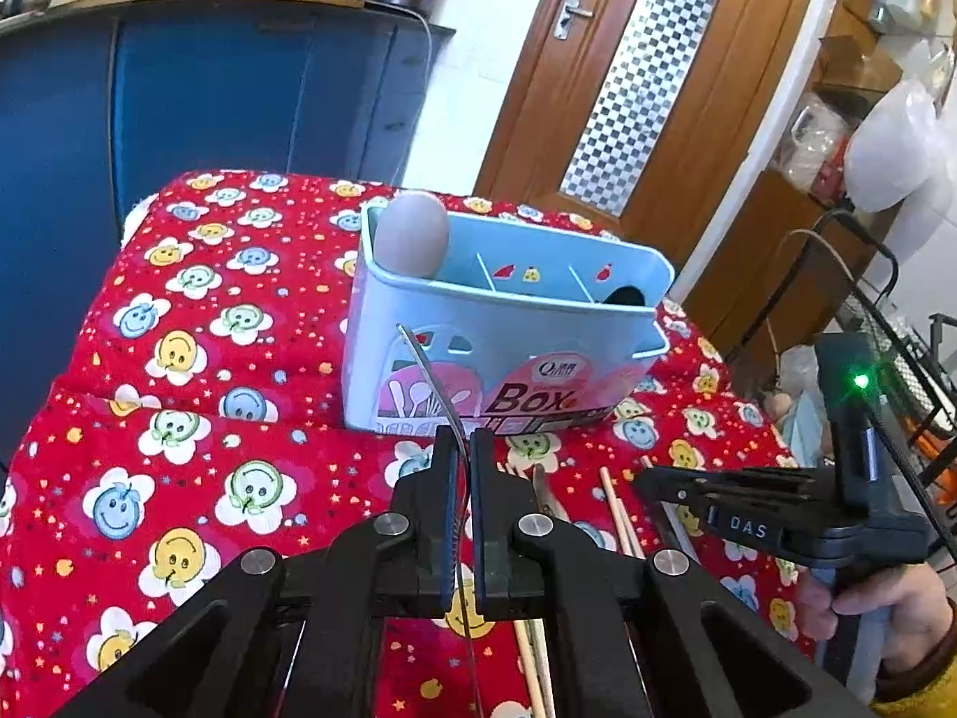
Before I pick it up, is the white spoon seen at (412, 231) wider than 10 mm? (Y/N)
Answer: Y
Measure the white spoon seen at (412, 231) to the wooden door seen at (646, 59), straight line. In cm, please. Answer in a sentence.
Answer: The wooden door seen at (646, 59) lies at a distance from the white spoon seen at (412, 231) of about 148.5 cm.
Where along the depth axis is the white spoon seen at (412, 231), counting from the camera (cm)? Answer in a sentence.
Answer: The distance between the lens and the white spoon seen at (412, 231) is 14.8 cm.
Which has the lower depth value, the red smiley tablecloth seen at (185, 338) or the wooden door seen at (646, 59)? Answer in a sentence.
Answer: Between the wooden door seen at (646, 59) and the red smiley tablecloth seen at (185, 338), the nearer to the camera turns out to be the red smiley tablecloth.
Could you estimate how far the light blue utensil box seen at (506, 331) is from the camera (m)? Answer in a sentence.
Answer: From the viewpoint of this photo, the light blue utensil box seen at (506, 331) is 0.190 m away.
